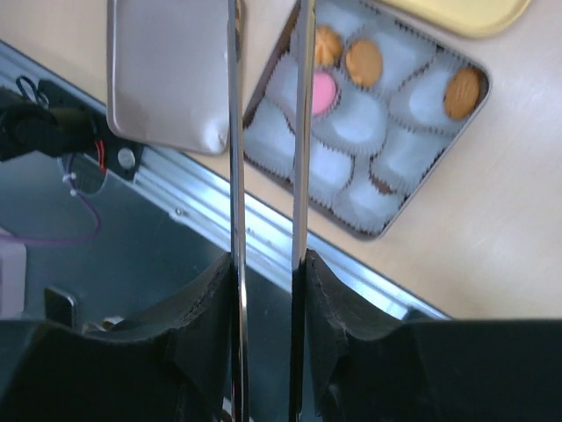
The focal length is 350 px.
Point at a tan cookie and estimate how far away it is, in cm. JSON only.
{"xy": [363, 61], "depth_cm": 32.5}
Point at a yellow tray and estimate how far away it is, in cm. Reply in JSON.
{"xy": [471, 18], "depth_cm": 30.3}
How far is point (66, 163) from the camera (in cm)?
54.3
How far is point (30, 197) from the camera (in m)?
0.601
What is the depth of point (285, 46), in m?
0.342
